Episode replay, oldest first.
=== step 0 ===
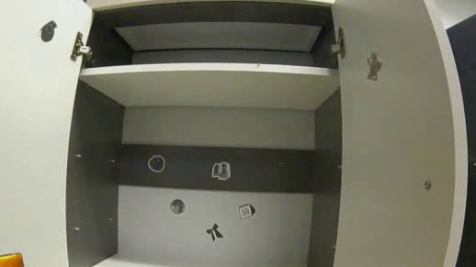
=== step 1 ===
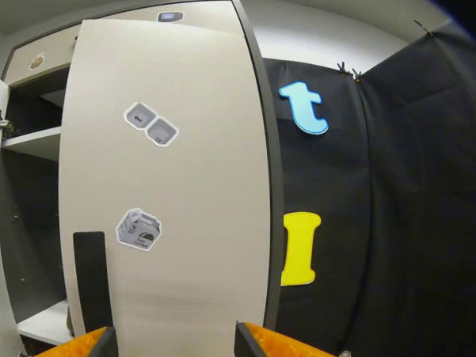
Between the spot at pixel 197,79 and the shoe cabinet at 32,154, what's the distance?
Approx. 43.8cm
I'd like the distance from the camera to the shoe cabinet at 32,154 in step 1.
Approx. 44.8cm
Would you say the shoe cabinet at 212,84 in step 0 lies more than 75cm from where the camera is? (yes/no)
No
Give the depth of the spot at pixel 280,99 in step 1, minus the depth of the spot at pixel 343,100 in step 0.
58.3cm
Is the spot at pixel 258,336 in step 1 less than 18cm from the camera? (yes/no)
Yes
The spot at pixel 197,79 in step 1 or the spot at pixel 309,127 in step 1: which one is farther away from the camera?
The spot at pixel 309,127 in step 1
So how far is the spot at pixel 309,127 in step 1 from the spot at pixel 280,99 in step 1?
Approx. 18.1cm
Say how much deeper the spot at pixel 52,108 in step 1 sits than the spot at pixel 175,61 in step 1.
Approx. 19.9cm
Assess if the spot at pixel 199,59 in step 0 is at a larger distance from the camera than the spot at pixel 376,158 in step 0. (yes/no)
Yes
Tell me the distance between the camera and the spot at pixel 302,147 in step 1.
Approx. 100.1cm
